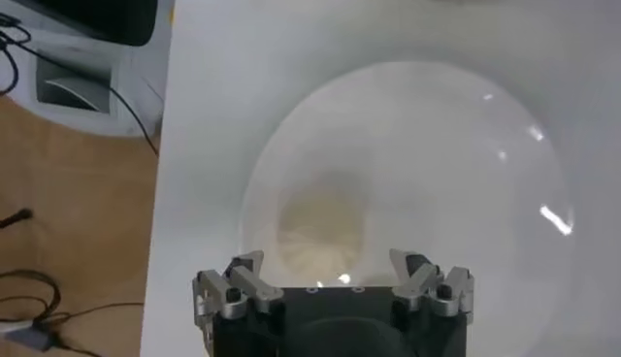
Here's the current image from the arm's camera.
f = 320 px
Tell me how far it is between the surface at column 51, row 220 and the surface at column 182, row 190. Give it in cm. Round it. 105 centimeters
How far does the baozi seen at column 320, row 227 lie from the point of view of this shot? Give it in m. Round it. 0.29 meters
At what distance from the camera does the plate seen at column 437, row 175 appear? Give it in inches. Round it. 12 inches
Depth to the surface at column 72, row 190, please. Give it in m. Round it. 1.03 meters
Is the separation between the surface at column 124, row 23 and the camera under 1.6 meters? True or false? true
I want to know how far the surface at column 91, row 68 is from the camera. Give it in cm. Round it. 79 centimeters
